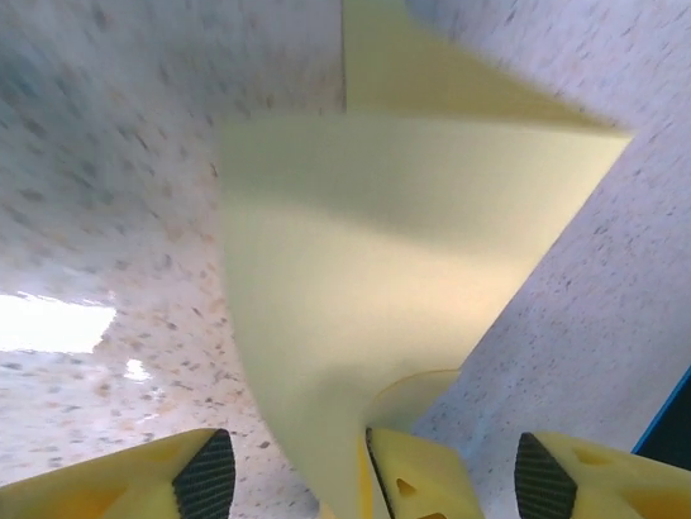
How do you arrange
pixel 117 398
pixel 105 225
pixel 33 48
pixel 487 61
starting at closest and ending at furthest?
1. pixel 33 48
2. pixel 105 225
3. pixel 117 398
4. pixel 487 61

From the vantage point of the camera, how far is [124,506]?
6.4cm

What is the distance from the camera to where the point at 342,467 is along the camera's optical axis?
14.8 cm

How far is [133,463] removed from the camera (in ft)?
0.245

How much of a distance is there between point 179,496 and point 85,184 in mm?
73

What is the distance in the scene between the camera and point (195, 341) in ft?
0.475

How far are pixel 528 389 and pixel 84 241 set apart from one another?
0.267 metres

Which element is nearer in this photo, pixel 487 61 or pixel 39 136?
pixel 39 136

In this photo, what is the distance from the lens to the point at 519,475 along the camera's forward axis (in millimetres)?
89

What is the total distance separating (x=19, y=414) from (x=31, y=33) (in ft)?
0.293

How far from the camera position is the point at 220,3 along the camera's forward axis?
110mm

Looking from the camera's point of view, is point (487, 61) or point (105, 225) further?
point (487, 61)

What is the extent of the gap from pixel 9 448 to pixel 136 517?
0.298 feet

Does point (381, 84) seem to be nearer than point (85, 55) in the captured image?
No

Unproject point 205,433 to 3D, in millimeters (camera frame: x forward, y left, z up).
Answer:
(85, 24, -30)

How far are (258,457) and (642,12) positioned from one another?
0.232 metres

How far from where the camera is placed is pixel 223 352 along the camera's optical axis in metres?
0.152

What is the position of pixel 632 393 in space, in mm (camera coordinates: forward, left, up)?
(442, -268, -125)

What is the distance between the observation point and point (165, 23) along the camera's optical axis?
0.346 ft

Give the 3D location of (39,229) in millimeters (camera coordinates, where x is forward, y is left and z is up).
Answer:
(109, 66, 6)

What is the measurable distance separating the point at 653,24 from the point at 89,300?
23.6 cm

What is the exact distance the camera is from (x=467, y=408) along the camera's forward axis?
262 millimetres

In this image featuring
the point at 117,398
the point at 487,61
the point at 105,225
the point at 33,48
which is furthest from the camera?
the point at 487,61
